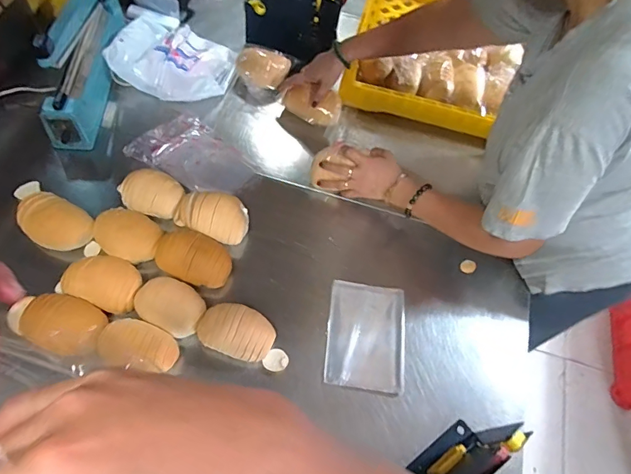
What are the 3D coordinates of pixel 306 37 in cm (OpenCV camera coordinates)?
(-2.8, -45.1, 98.9)

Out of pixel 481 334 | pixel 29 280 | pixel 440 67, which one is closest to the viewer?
pixel 440 67

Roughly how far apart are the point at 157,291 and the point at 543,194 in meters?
0.57

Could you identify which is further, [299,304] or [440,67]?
[440,67]

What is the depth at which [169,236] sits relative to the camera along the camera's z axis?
2.268 ft

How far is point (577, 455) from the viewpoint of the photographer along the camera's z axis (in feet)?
4.20

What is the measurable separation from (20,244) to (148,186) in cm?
64.9

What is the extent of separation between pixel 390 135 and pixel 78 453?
905 mm

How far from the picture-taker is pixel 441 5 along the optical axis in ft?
2.58

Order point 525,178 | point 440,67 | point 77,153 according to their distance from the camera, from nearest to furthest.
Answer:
point 525,178
point 77,153
point 440,67

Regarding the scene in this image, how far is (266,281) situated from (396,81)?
0.52 m

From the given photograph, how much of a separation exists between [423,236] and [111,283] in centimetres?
61.7

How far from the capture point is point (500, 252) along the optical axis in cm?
66.8

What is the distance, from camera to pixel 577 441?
1.30 meters

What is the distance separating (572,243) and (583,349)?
3.112 ft

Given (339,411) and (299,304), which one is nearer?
(339,411)

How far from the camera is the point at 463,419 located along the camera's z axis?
65.0cm

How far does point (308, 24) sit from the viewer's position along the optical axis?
3.178 feet

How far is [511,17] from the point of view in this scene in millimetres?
747

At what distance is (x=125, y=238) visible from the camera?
28.12 inches

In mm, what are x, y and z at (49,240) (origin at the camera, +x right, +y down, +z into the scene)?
(-460, 6, 666)

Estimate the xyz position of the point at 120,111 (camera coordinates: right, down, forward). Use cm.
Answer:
(-50.3, -31.8, 103.9)
